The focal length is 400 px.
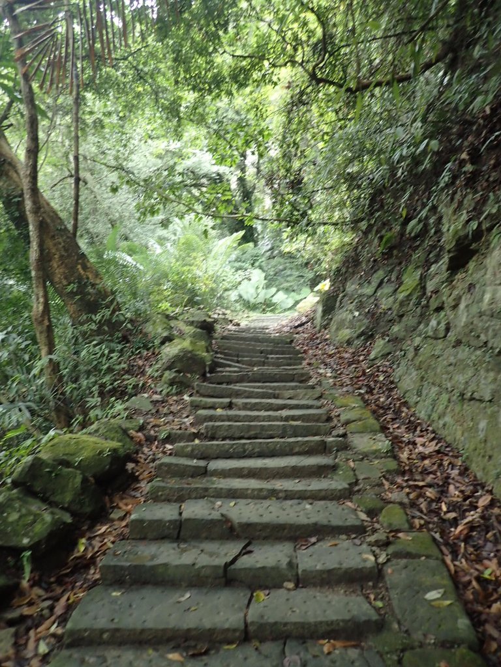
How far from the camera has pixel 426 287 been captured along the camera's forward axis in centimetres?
473

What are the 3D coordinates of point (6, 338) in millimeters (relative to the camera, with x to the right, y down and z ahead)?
(-3275, 66, 5375)

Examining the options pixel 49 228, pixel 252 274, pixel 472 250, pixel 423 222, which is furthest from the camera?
pixel 252 274

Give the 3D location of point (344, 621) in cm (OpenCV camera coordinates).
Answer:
(53, 162, 225)

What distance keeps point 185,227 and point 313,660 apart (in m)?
10.3

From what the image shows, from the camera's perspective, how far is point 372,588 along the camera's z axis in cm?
250

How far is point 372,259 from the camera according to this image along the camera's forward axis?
654 cm

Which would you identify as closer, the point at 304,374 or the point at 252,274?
the point at 304,374

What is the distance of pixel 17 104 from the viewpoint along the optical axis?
6.48m

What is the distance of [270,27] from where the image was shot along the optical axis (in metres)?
4.88

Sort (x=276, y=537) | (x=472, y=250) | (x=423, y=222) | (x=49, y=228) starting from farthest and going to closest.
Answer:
1. (x=49, y=228)
2. (x=423, y=222)
3. (x=472, y=250)
4. (x=276, y=537)

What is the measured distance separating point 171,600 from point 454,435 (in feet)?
8.60

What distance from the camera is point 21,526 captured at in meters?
2.70

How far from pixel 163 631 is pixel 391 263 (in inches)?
205

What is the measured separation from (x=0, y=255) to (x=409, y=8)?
612cm

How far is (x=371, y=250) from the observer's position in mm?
6609

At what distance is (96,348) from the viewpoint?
19.1 feet

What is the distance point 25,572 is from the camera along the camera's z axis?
2.57 m

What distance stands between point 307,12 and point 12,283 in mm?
5689

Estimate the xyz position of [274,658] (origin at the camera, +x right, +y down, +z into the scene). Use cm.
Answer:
(13, 174, 214)

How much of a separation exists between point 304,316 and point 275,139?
4.34 meters

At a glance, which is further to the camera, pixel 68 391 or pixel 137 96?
pixel 137 96

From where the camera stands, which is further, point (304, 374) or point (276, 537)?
point (304, 374)
